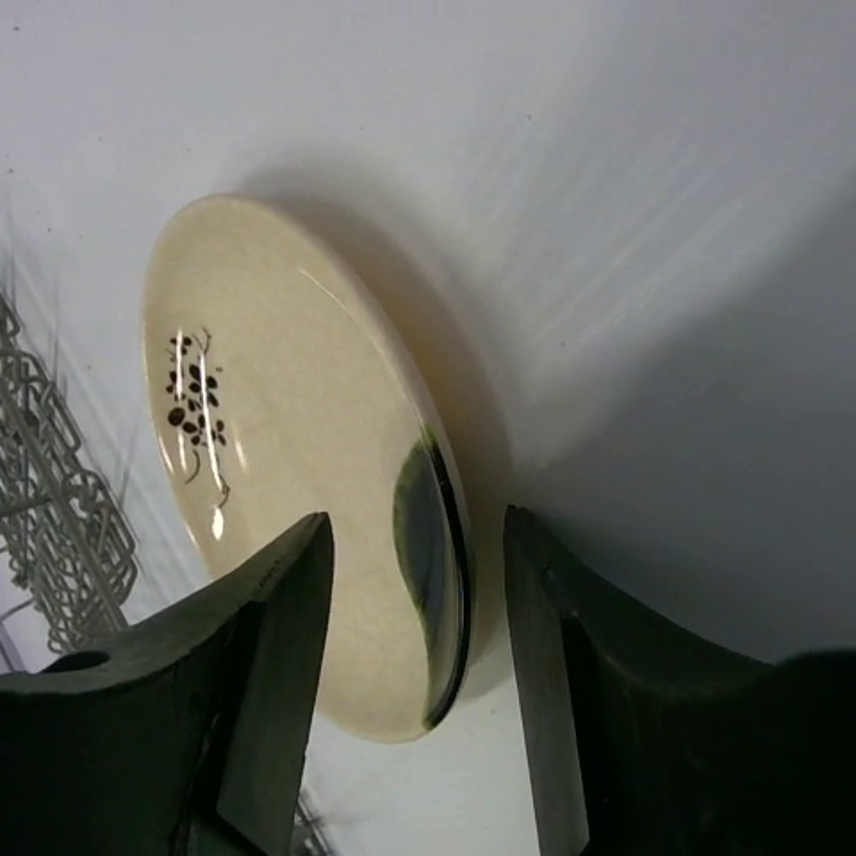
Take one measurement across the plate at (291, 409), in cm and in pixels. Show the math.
Actual size ≈ 14.8 cm
Opposite edges: (200, 200), (420, 734)
Size in pixels = sqrt((420 - 200)^2 + (734 - 200)^2) = 578 px
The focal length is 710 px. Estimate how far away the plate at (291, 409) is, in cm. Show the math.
Depth = focal length * actual size / size in pixels = 710 * 14.8 / 578 = 18.2 cm
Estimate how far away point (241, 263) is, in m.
0.191
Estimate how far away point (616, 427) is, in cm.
12.4
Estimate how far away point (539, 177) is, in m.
0.118
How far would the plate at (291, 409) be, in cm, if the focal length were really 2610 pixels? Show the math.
Depth = focal length * actual size / size in pixels = 2610 * 14.8 / 578 = 66.8 cm
